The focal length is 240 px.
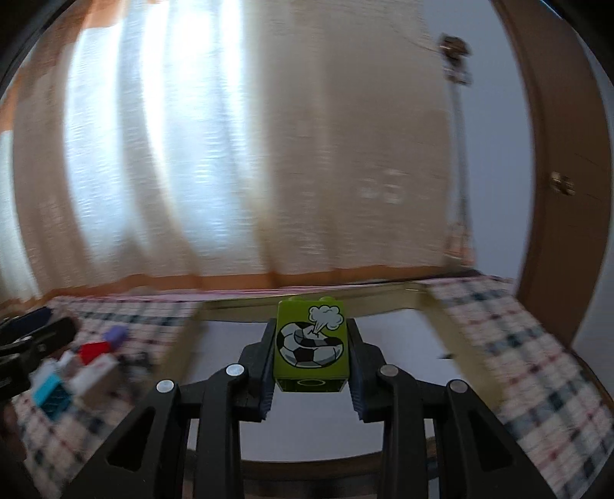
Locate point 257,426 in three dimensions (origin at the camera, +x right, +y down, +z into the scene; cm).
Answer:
(-4.5, 13.9, 16.5)

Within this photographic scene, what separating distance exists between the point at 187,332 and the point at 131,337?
156mm

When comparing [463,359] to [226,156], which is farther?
[226,156]

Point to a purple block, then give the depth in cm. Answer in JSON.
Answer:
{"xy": [115, 334], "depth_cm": 25.9}

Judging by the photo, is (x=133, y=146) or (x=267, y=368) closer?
(x=267, y=368)

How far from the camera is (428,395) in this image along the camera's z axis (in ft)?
0.211

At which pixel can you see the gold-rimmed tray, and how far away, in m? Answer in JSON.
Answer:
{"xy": [422, 292], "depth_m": 0.269}

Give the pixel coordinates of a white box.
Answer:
(96,374)

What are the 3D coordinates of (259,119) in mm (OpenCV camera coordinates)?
(-71, -206, 285)

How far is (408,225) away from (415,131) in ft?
0.488

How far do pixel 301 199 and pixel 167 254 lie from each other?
259 millimetres

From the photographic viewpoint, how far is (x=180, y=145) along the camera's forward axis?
0.285m

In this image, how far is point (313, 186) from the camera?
32.5 centimetres

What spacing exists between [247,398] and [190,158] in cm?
34.1

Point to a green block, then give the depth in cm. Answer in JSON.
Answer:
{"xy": [310, 346], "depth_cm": 9.3}

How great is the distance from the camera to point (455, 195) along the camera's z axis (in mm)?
374

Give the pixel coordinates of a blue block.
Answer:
[52,392]

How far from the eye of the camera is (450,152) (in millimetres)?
289

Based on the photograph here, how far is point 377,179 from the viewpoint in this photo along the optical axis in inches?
12.33

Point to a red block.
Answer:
(94,351)

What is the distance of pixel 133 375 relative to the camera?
0.593 feet

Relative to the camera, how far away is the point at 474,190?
37.0 centimetres

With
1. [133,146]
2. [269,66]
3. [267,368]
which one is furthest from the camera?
[133,146]
